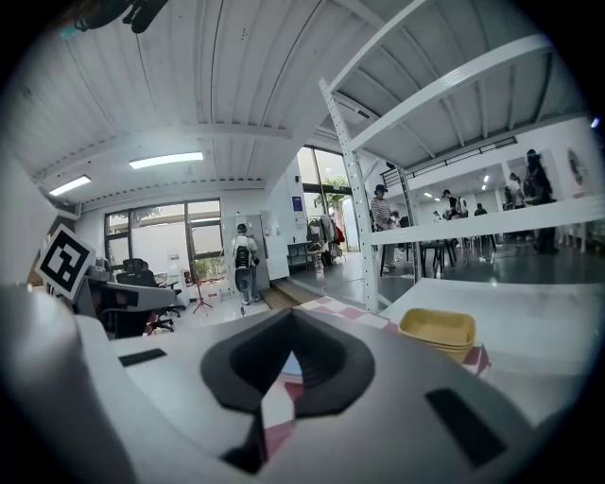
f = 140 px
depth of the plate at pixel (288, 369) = 0.25 meters.
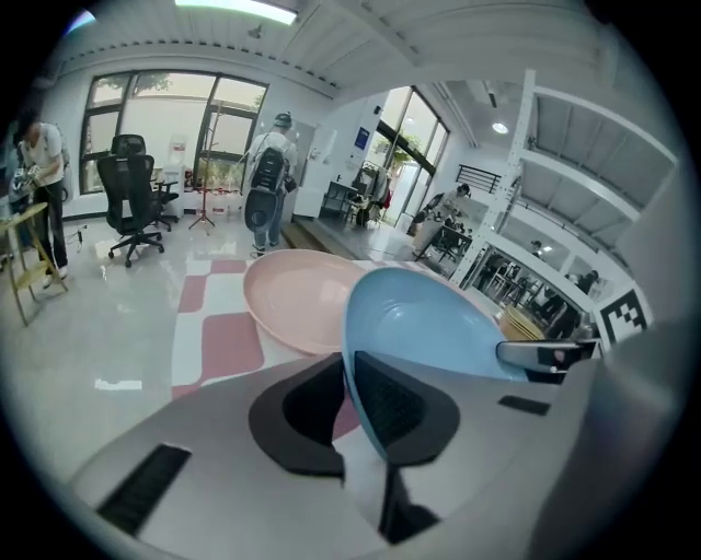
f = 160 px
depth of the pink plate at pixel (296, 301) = 0.24 meters.
